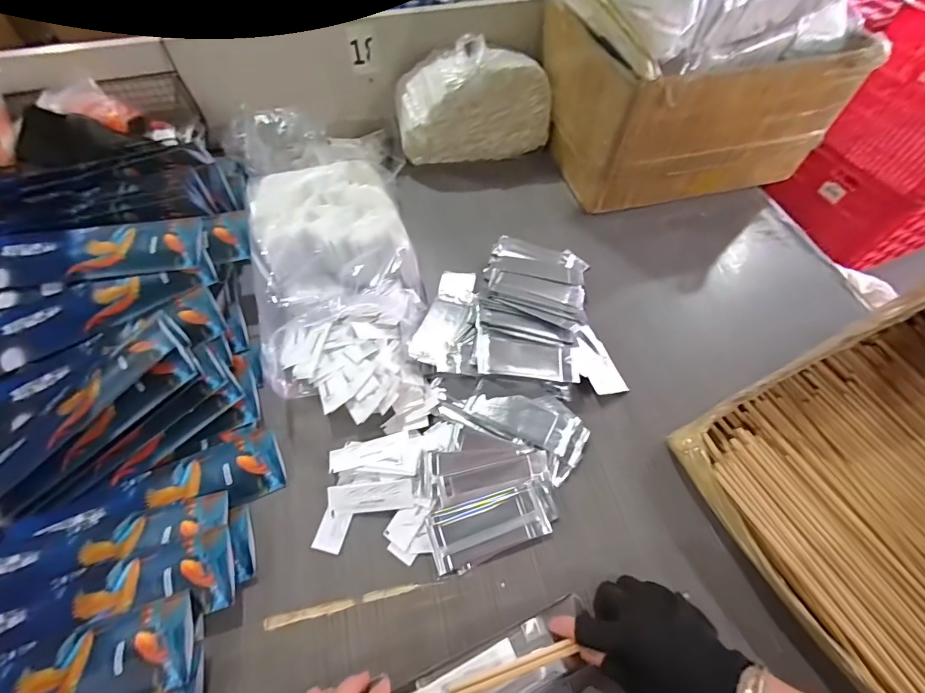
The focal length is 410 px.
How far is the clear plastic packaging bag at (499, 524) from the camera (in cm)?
43.7
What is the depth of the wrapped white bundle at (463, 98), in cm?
73.0
